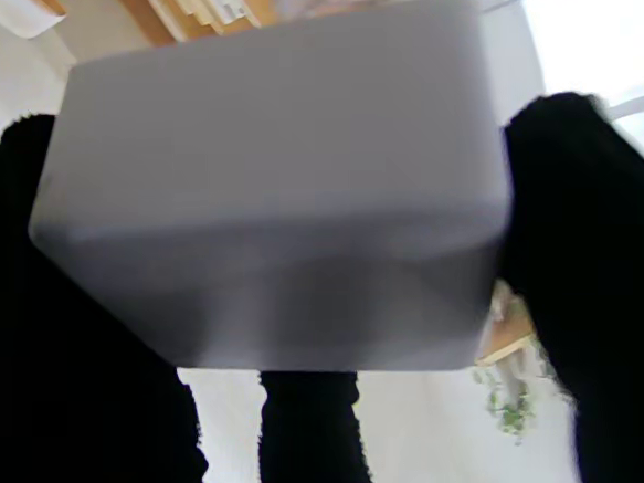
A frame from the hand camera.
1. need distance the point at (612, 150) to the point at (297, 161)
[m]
0.037
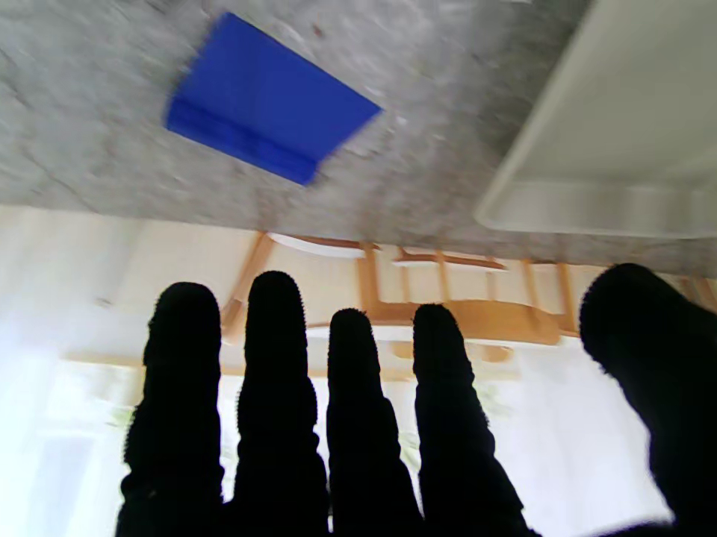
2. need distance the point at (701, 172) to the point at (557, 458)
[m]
0.306
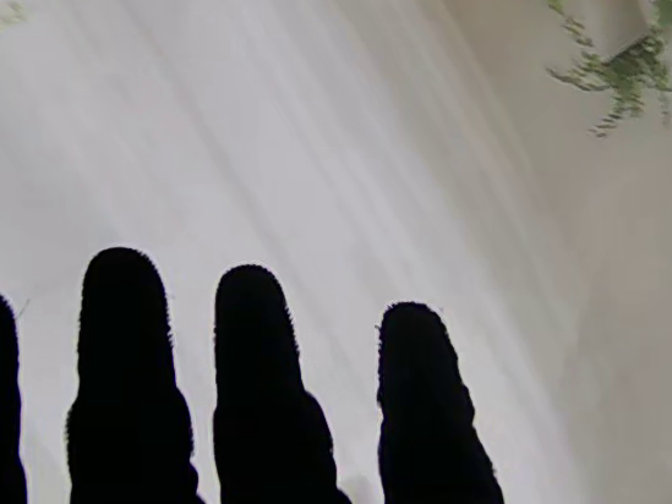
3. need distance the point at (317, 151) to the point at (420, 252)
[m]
0.091
